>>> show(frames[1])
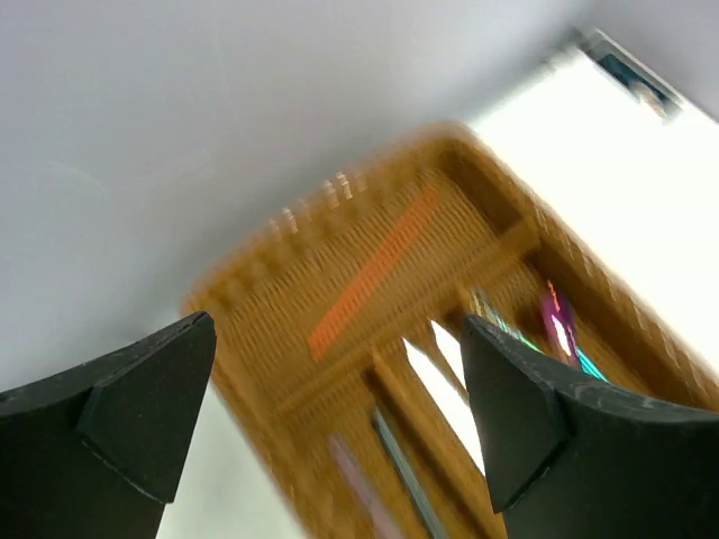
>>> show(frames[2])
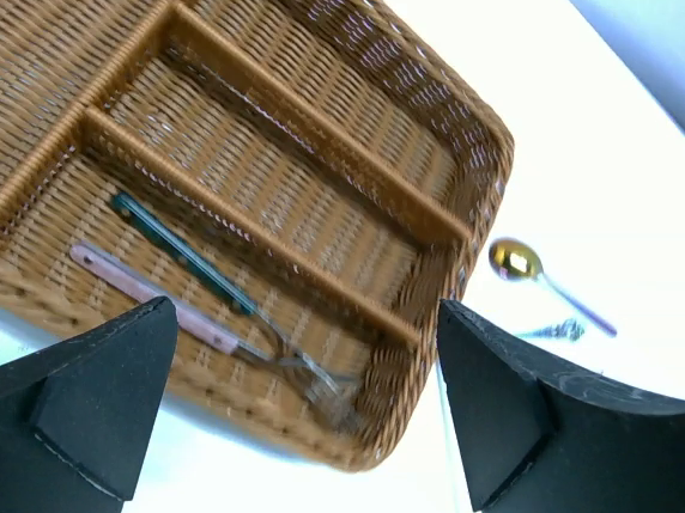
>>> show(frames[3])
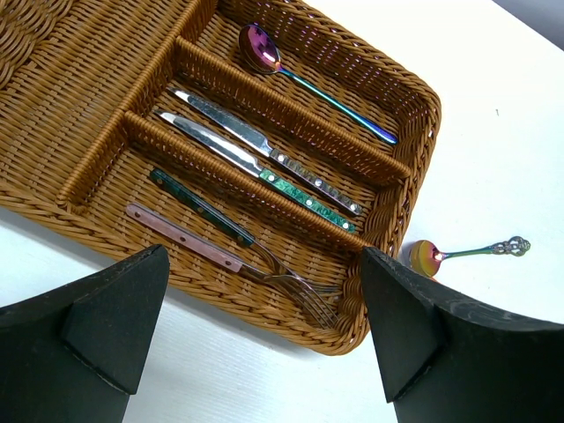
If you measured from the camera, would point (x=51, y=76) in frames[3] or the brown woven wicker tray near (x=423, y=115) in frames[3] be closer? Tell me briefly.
Going with point (x=51, y=76) in frames[3].
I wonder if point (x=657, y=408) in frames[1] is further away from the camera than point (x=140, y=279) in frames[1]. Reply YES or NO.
NO.
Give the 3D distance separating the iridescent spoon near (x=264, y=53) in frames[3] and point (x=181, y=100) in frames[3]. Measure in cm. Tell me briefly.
Best guess: 9.8 centimetres.
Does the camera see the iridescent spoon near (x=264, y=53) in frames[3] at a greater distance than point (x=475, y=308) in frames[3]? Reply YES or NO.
YES.
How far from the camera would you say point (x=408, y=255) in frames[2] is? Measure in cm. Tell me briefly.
About 39.4 centimetres from the camera.
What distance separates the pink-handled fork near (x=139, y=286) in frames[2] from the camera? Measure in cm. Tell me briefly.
28.4 centimetres, roughly.
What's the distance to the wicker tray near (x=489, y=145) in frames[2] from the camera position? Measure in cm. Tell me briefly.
Roughly 38.8 centimetres.
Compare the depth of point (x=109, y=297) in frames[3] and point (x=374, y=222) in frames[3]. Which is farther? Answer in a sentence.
That would be point (x=374, y=222) in frames[3].
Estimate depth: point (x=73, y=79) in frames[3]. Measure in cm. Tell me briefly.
Estimated at 32.0 centimetres.
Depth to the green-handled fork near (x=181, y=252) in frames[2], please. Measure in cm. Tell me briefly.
Roughly 30.1 centimetres from the viewpoint.
